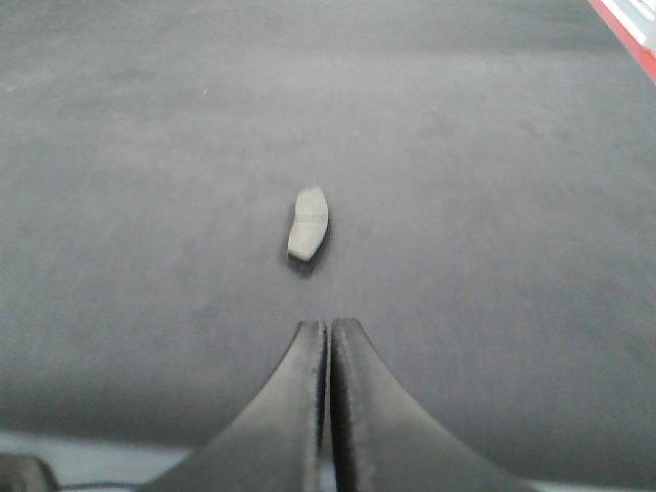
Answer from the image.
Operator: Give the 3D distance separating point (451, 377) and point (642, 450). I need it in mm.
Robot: About 129 millimetres.
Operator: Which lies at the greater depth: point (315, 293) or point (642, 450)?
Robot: That would be point (315, 293).
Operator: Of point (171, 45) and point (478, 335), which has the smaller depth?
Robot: It's point (478, 335).
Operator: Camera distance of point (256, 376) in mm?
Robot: I'd estimate 373 millimetres.
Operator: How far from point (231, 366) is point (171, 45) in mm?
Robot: About 617 millimetres apart.
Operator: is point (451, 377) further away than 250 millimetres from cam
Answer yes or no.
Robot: yes
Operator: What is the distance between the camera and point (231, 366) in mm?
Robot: Point (231, 366) sits about 379 millimetres away.
